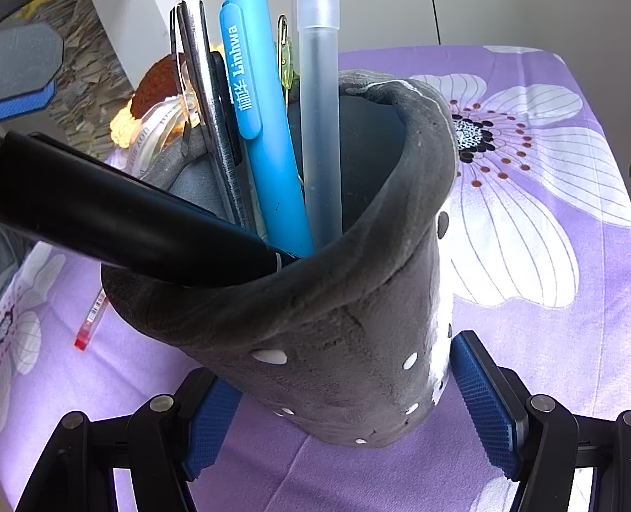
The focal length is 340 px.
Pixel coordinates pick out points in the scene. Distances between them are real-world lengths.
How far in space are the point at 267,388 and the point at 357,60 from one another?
0.381 meters

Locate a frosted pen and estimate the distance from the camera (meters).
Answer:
(322, 90), 0.066 meters

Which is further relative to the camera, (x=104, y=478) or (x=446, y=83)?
(x=446, y=83)

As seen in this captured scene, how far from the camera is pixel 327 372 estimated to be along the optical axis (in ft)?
0.184

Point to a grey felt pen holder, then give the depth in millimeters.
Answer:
(346, 326), 47 millimeters

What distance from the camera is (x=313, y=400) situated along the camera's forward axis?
6.7cm

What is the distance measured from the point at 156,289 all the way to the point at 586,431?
3.92 inches

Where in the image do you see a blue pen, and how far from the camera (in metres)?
[253,106], 0.061 metres

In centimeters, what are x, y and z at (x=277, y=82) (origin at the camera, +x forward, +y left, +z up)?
(6.3, 0.9, 3.5)

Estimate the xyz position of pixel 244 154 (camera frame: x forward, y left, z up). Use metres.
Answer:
(0.075, 0.017, 0.023)

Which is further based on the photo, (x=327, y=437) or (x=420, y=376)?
(x=327, y=437)

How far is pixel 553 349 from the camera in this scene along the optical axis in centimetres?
10.2

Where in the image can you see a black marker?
(109, 211)

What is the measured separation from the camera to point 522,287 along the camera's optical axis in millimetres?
124

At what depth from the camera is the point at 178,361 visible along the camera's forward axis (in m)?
0.155

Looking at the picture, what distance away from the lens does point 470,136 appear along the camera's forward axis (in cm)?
19.6

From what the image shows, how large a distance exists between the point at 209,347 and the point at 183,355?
124 mm

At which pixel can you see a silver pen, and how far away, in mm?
(203, 90), 66 mm

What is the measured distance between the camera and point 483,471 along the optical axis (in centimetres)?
8.6

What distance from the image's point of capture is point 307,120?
70 millimetres

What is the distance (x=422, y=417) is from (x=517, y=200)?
12.0 cm

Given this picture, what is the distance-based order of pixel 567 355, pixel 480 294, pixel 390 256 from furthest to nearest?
1. pixel 480 294
2. pixel 567 355
3. pixel 390 256

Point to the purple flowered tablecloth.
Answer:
[550,310]
